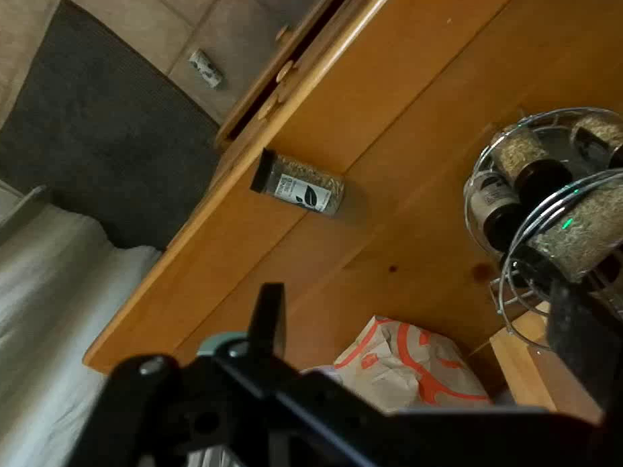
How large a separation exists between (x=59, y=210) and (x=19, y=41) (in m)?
0.496

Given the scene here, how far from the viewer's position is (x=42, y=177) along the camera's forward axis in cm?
156.0

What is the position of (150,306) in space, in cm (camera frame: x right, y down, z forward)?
(-20.4, 9.4, 63.3)

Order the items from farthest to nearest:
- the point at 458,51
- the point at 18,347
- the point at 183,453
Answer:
1. the point at 18,347
2. the point at 458,51
3. the point at 183,453

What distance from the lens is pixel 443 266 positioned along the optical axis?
1.907 ft

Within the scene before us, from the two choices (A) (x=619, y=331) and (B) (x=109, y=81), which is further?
(B) (x=109, y=81)

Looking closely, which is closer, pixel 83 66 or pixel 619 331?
pixel 619 331

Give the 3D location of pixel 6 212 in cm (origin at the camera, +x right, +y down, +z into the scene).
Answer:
(-91.7, -6.3, 151.3)

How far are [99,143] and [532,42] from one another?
133.8 cm

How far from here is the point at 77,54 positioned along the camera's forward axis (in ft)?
4.463

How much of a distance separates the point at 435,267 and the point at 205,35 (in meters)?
1.009

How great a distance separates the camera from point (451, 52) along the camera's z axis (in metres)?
0.448

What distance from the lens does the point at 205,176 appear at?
1.513m

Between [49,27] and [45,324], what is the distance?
77.6cm

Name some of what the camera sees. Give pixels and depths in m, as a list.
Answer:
- paper bag (411, 363): 0.560 m

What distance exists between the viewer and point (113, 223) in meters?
1.632

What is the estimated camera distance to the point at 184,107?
1409 millimetres

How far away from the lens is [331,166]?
1.692 ft
